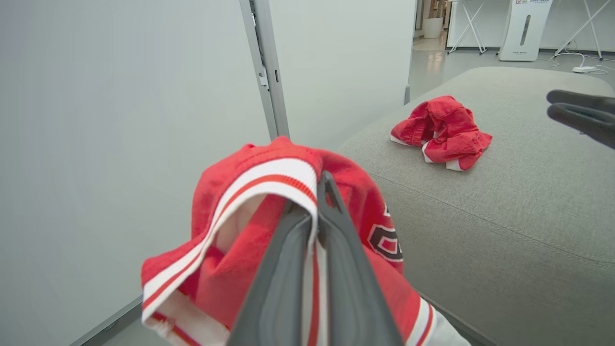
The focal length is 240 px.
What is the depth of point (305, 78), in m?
0.784
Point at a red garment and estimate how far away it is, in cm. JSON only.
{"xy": [438, 129], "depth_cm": 44.5}
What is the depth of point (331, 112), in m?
0.936
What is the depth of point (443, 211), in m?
0.392
